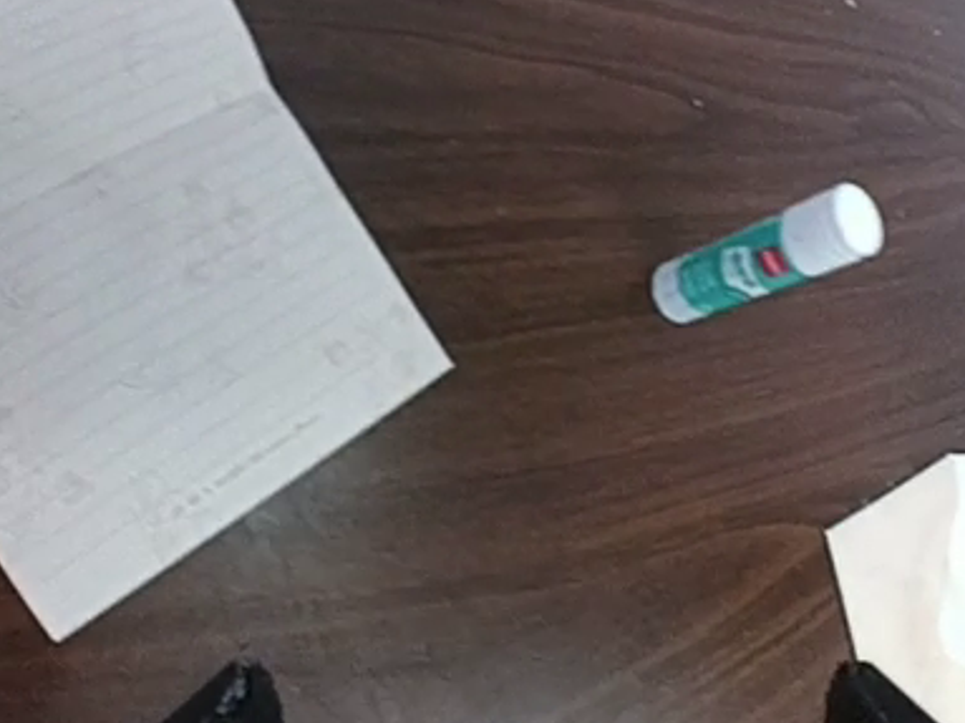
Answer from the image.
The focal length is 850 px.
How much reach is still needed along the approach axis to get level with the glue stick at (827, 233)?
Roughly 0.168 meters ahead of the tips.

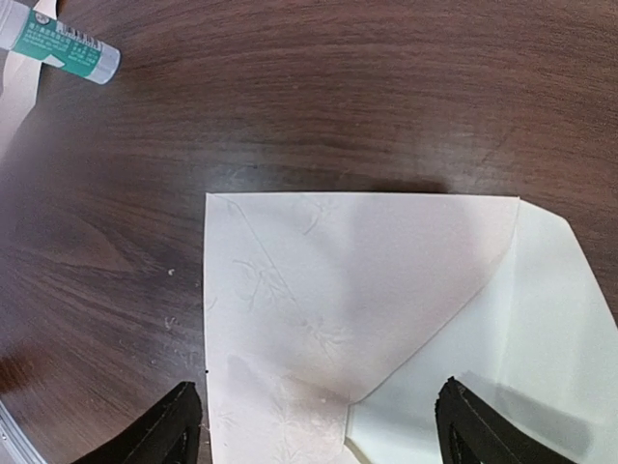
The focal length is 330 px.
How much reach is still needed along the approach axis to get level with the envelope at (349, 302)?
Roughly 0.024 meters ahead of the tips.

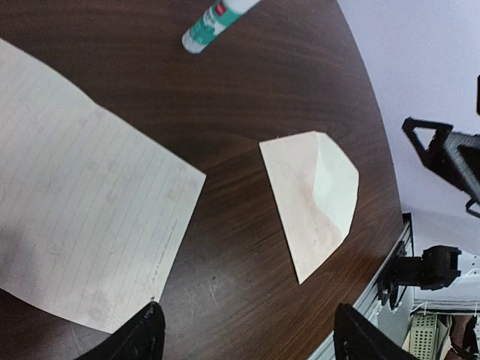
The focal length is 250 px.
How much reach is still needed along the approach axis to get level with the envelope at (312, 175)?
Roughly 0.221 meters ahead of the tips.

